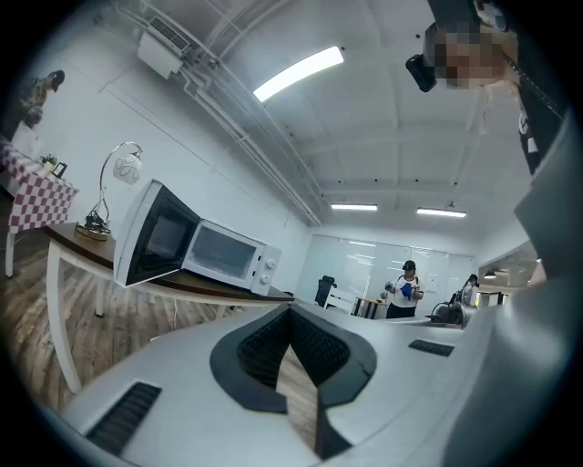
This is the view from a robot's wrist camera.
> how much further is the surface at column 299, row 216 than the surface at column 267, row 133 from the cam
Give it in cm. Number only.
209
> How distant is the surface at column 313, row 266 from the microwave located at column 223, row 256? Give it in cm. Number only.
404
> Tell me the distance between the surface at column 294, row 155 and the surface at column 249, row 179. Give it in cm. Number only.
127
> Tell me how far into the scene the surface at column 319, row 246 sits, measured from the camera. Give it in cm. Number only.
466
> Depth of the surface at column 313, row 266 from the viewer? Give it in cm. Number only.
447
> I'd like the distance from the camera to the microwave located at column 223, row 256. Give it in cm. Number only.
70
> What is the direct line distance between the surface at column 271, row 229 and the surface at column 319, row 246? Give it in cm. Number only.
189
